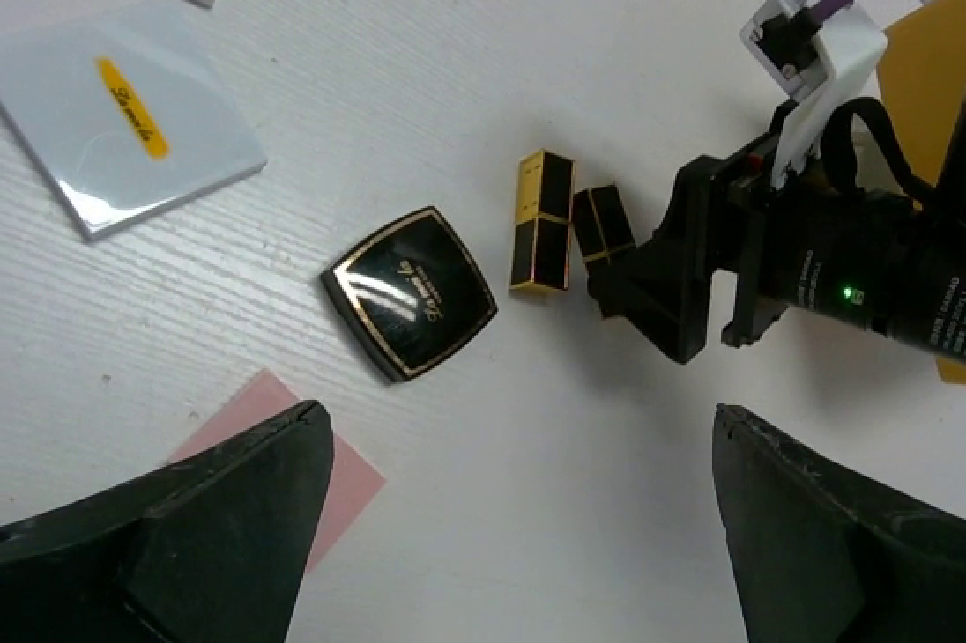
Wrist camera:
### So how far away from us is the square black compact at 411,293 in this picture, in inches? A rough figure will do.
approximately 12 inches

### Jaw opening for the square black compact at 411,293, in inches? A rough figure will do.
approximately 3 inches

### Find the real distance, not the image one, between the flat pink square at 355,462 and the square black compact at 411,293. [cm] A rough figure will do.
approximately 8 centimeters

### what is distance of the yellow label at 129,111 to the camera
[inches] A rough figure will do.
approximately 11 inches

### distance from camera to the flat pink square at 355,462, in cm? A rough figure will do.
approximately 30 centimeters

